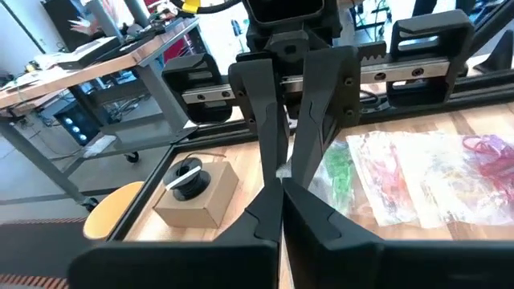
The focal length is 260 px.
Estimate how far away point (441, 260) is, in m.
0.03
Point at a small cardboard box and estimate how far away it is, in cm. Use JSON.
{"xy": [197, 213], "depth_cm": 40.0}
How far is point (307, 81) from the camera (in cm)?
14.7
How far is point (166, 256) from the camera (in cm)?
3.4
